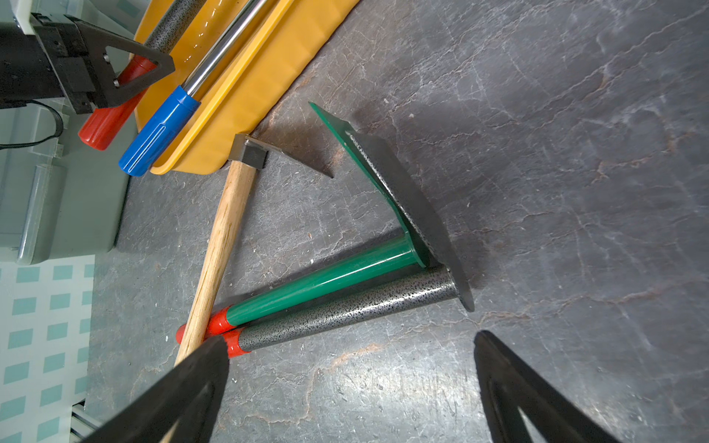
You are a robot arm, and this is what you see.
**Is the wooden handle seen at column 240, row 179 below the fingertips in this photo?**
No.

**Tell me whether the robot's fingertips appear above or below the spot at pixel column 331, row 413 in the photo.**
In the photo, the robot's fingertips are above the spot at pixel column 331, row 413.

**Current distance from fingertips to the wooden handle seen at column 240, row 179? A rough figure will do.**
24 cm in a straight line.

